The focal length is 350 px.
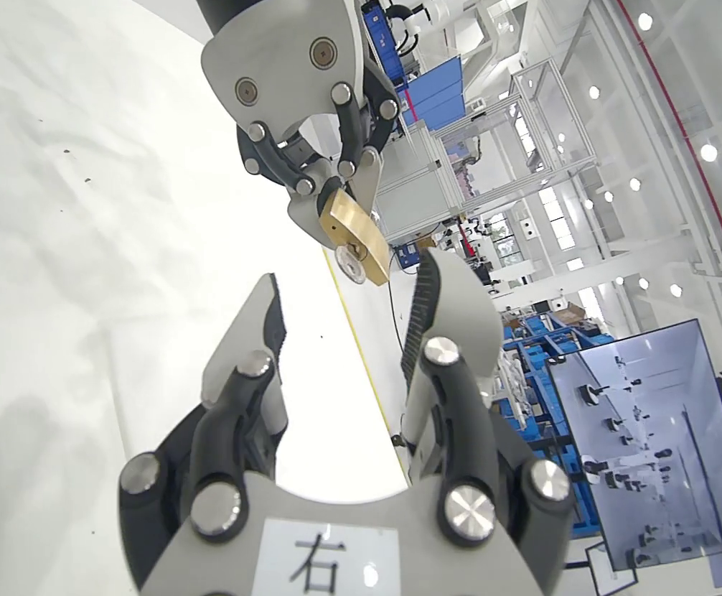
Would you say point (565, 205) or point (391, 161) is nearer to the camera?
point (391, 161)

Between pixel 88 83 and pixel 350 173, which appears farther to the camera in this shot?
pixel 88 83

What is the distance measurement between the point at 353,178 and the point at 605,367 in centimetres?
194.1

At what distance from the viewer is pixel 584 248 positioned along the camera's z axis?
5615mm

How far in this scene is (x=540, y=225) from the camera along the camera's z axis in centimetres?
573.9

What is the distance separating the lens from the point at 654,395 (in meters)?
1.65

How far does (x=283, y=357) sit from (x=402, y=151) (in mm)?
2845

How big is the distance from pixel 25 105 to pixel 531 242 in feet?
21.17

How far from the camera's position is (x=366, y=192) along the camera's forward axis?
174 mm

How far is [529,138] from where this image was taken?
2.91 meters

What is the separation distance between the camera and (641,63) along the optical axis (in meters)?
4.21

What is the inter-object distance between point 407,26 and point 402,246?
6.792 feet

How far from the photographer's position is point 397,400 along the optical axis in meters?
2.46

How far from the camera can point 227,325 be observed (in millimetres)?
312

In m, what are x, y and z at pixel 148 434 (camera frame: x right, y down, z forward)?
(-0.142, 0.092, 0.219)

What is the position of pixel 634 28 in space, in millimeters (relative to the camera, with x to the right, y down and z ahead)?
(3520, -3426, 4134)

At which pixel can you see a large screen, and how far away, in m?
(649, 447), 1.653 m

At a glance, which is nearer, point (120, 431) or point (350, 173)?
point (350, 173)

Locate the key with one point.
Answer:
(346, 263)
